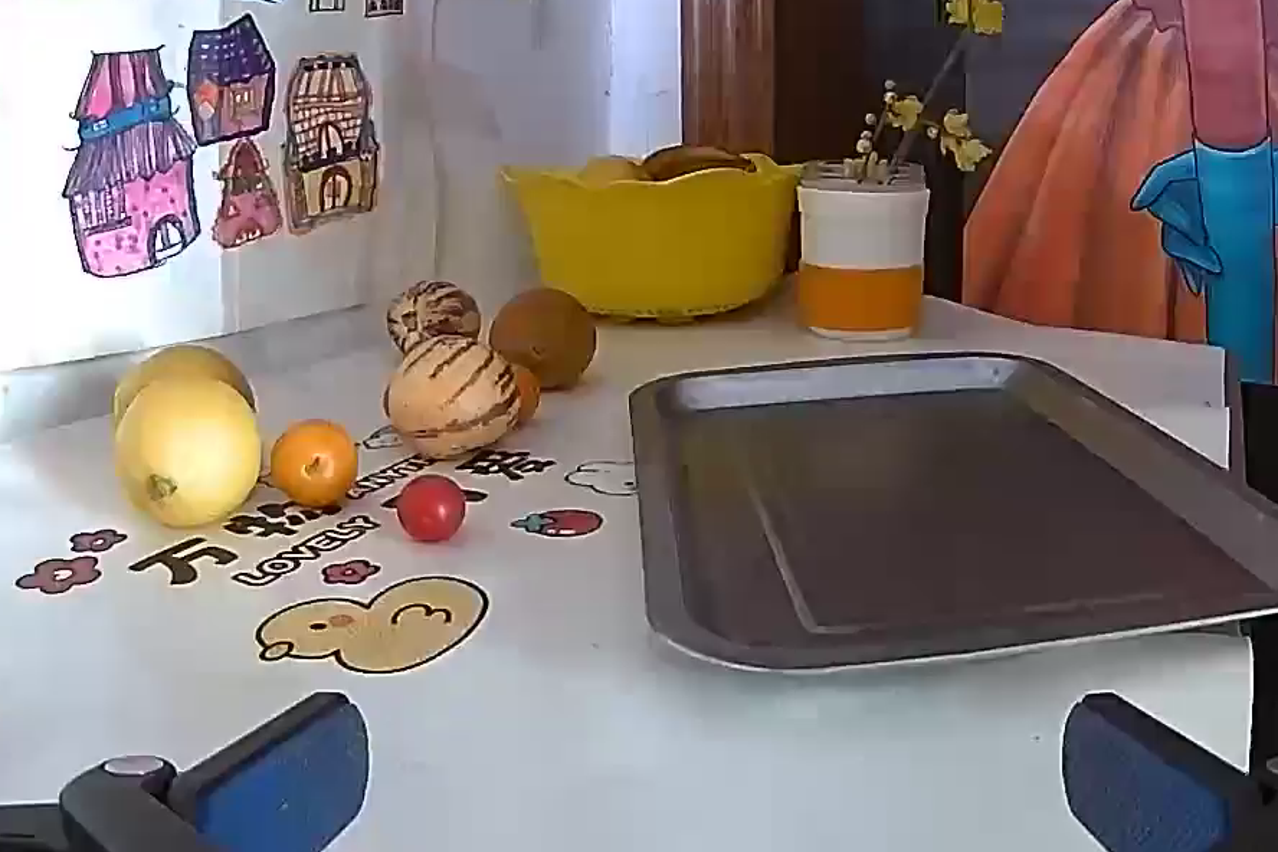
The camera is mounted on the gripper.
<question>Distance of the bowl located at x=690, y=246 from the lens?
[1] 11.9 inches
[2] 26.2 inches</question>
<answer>[2] 26.2 inches</answer>
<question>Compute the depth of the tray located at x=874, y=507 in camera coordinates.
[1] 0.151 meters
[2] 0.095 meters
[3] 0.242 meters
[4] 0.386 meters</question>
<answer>[4] 0.386 meters</answer>
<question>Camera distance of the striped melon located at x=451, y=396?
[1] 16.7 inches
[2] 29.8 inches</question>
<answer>[1] 16.7 inches</answer>
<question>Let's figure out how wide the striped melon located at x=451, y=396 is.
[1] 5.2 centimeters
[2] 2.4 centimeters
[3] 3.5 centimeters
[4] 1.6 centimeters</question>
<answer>[1] 5.2 centimeters</answer>
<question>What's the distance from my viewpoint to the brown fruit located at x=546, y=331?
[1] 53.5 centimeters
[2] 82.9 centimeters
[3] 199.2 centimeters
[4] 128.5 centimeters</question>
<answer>[1] 53.5 centimeters</answer>
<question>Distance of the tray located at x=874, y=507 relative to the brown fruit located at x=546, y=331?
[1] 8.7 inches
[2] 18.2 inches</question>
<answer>[1] 8.7 inches</answer>
